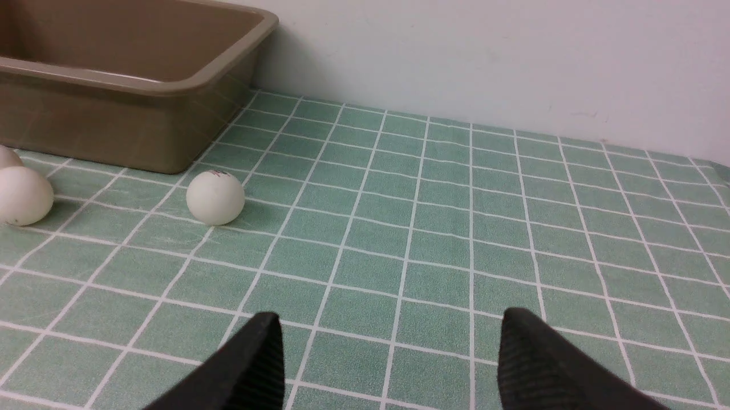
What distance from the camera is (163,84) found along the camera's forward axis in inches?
14.16

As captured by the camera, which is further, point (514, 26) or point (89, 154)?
point (514, 26)

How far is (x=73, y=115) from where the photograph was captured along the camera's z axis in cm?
39.0

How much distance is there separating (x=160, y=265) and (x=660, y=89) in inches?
20.12

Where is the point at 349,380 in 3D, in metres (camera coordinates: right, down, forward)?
(-0.015, 0.092, 0.285)

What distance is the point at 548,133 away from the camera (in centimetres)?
59.0

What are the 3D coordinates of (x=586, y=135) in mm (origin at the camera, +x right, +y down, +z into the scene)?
(237, -89, 585)

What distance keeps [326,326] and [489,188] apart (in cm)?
23.1

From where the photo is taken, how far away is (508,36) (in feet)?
1.742

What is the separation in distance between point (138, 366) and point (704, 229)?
1.530ft

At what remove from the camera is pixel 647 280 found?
395 mm

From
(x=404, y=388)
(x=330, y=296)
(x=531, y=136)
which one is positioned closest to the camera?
(x=404, y=388)

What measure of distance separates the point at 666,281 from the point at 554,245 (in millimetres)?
85

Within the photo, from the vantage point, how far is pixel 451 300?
13.72 inches

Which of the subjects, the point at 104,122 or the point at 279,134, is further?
the point at 279,134

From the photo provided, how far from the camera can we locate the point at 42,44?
0.560m

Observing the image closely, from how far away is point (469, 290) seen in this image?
1.176 ft

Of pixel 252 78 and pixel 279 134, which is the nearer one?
pixel 279 134

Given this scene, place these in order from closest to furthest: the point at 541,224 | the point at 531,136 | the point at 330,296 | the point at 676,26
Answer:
the point at 330,296, the point at 541,224, the point at 676,26, the point at 531,136

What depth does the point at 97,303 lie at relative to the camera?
1.007ft

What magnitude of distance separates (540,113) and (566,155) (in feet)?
0.186

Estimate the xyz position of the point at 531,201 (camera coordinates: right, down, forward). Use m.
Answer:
(0.140, -0.012, 0.468)

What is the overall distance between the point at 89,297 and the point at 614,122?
0.528 metres
